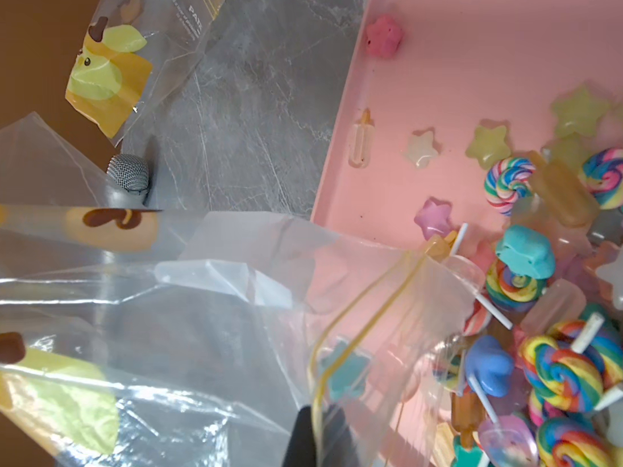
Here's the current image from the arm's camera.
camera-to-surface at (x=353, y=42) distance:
0.258 m.
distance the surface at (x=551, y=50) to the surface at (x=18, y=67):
0.581 m.
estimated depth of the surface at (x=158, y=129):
0.460 m.
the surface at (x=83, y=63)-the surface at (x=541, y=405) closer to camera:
The surface at (x=541, y=405).
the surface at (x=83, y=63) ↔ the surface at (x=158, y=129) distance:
0.103 m.
